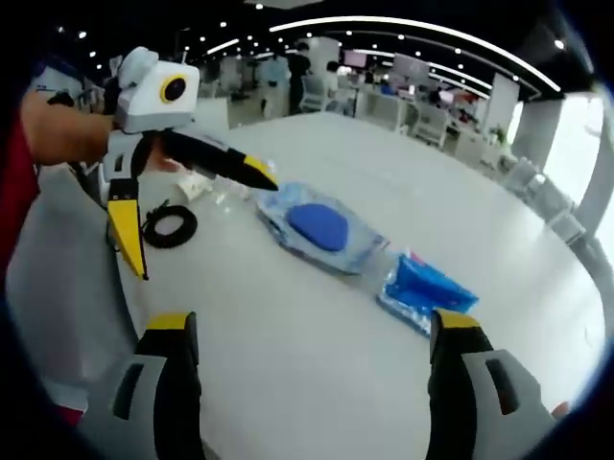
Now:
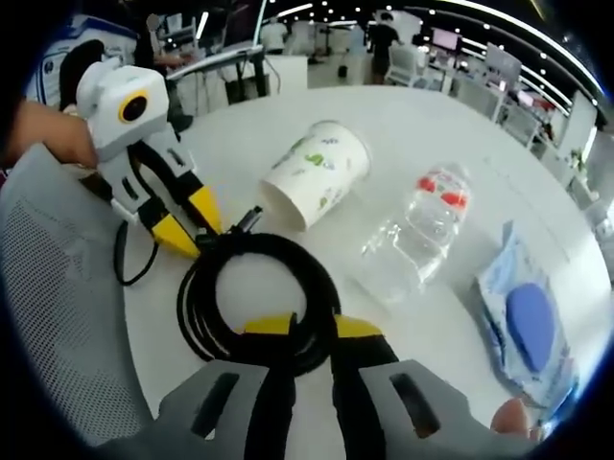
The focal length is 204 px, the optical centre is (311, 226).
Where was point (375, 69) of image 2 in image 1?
[291, 99]
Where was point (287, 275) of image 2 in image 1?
[182, 217]
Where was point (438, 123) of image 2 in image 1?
[297, 139]
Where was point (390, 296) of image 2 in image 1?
[219, 217]
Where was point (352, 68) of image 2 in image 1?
[272, 100]
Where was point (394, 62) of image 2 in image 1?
[308, 90]
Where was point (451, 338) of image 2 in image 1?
[246, 229]
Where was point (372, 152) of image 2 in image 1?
hidden
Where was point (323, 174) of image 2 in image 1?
[192, 178]
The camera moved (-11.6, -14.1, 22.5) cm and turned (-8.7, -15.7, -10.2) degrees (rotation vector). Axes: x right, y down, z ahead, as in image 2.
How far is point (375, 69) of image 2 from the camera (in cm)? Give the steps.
Same point in image 1: (291, 99)
Lens distortion: too large to triangulate
Depth by eye ≈ 248.5 cm
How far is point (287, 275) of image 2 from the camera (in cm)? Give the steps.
Same point in image 1: (182, 217)
Lens distortion: too large to triangulate
Depth by eye ≈ 14.8 cm
